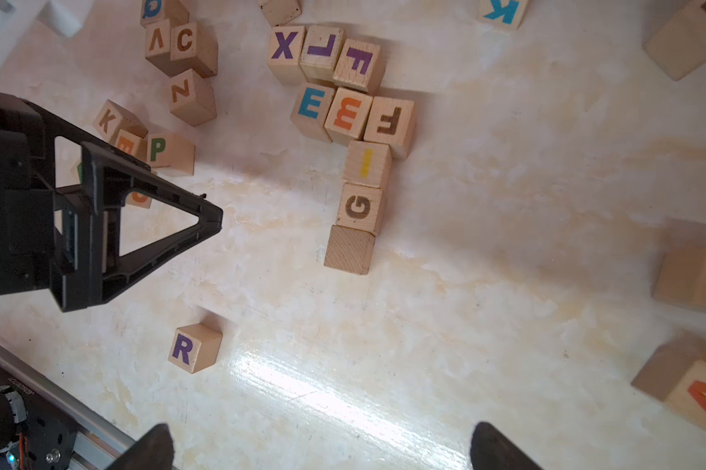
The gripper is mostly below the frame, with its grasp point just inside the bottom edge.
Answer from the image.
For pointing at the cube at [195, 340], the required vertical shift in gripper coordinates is down.
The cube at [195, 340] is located 19.8 cm from the end effector's fingertips.
